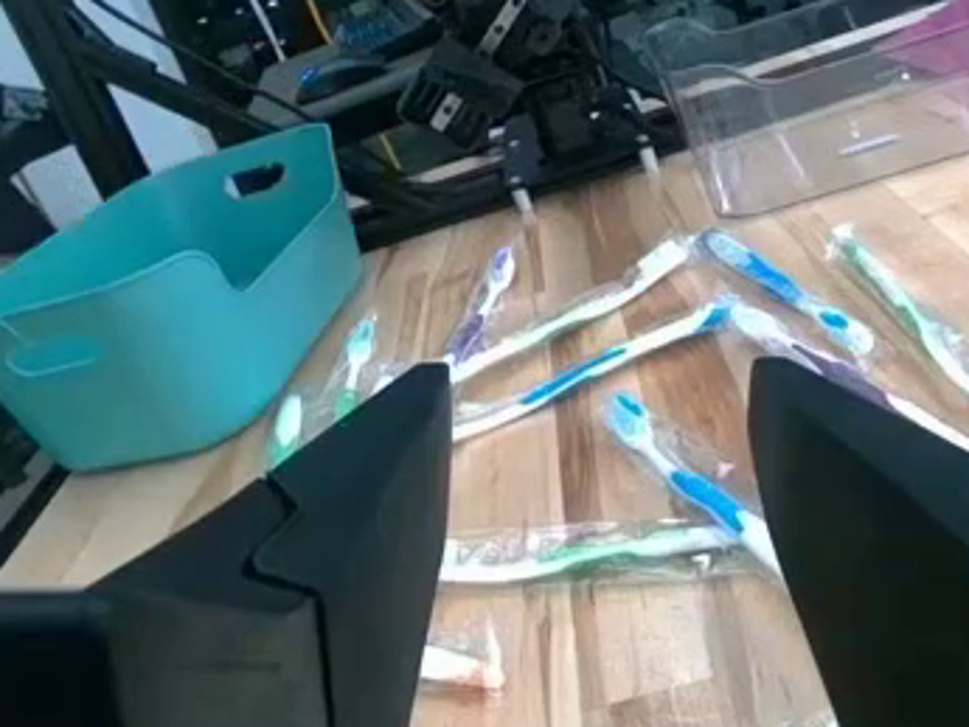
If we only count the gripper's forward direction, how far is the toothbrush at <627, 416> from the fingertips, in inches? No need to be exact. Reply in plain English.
Moving straight along its axis, the tool tip reaches the level of the toothbrush at <627, 416> after 11 in.

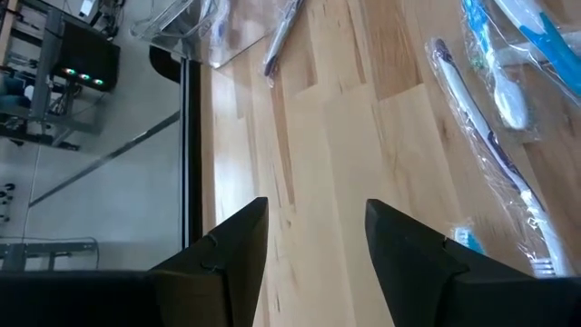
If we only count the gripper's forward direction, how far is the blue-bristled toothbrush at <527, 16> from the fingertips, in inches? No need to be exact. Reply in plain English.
Moving straight along its axis, the tool tip reaches the level of the blue-bristled toothbrush at <527, 16> after 4 in.

